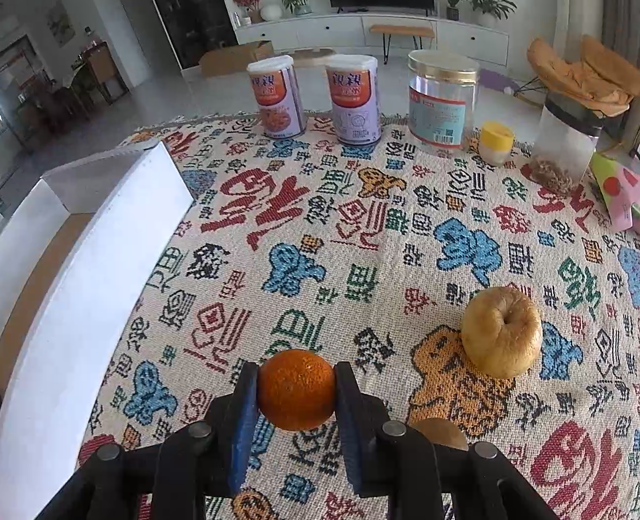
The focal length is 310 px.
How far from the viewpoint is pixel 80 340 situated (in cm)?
21.1

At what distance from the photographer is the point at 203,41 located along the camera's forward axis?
94.62 inches

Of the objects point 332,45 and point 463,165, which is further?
point 332,45

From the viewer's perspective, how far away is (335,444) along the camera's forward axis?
190mm

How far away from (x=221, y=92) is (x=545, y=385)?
8.450 feet

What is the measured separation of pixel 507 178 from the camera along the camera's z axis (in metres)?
0.338

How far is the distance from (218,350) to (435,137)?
1.153 ft

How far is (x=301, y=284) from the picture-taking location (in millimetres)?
278

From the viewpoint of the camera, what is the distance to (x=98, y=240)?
23.1 cm

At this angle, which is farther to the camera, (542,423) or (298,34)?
(298,34)

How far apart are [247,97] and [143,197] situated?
6.531 ft

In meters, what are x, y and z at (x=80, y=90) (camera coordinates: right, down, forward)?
(-3.003, -2.349, 2.622)

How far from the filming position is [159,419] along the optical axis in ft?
0.692

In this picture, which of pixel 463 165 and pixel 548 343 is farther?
pixel 463 165

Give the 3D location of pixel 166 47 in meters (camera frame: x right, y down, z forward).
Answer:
(-2.001, -3.042, 3.101)

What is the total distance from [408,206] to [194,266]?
0.779ft

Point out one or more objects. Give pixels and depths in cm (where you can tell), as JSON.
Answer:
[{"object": "small orange", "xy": [296, 389], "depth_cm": 10.7}, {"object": "small yellow-lidded pot", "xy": [496, 142], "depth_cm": 33.0}, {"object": "wrinkled yellow apple", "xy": [501, 331], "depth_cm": 17.8}, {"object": "clear plastic jar", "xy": [442, 99]}]

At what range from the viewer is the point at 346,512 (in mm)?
158
